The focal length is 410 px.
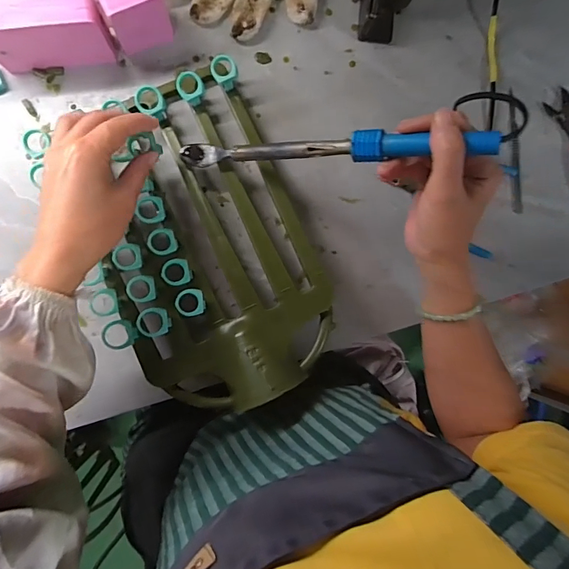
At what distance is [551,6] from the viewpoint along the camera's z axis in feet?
1.59

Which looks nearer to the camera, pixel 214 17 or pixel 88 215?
pixel 88 215

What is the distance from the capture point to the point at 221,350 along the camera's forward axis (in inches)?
15.62

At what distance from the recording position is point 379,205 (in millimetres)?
458

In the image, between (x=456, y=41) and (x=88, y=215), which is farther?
(x=456, y=41)

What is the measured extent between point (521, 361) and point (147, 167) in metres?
0.86

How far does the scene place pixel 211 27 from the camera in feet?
1.46

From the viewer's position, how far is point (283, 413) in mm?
415

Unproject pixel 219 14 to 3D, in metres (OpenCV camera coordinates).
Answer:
(-0.069, -0.287, 0.439)

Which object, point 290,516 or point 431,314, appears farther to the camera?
point 431,314

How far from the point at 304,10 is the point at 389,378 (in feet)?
1.55

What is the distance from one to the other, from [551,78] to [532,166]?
10.9cm

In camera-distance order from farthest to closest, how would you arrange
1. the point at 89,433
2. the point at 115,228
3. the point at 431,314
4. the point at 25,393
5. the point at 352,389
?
the point at 89,433
the point at 352,389
the point at 431,314
the point at 115,228
the point at 25,393

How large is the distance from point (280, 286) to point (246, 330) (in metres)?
0.05

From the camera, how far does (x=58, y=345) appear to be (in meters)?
0.30

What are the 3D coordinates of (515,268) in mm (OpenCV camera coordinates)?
(260, -18, 465)

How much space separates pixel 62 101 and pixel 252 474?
414 mm

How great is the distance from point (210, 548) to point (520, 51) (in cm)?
59.5

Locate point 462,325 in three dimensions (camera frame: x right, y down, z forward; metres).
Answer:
(0.161, 0.037, 0.375)

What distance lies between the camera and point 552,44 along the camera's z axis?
1.599ft

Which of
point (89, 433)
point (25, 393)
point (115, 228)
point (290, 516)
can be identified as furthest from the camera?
point (89, 433)

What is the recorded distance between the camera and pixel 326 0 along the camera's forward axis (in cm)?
46.2

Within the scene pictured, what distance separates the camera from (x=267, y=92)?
451 millimetres
